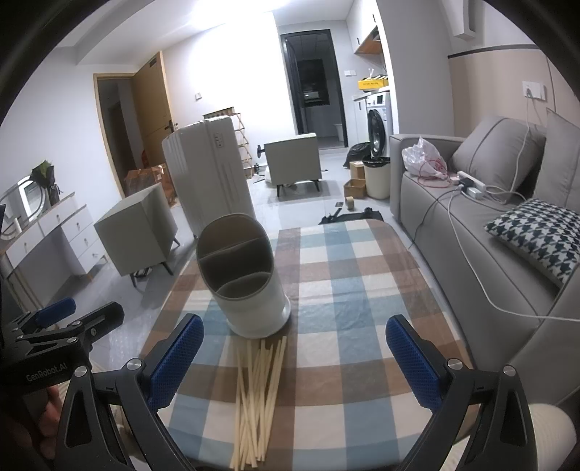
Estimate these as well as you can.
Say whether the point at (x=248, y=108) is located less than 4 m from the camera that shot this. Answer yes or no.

Yes

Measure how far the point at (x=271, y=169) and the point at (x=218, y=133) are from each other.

Around 0.867 m.

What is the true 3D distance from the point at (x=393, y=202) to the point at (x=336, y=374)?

approx 1.136 m

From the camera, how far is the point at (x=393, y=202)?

About 1.183 m.

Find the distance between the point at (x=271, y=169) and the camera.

The camera is 1.745 m from the point at (x=271, y=169).

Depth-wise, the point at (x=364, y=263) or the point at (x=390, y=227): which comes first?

Closer: the point at (x=364, y=263)

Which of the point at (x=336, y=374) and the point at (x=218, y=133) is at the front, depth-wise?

The point at (x=336, y=374) sits closer.

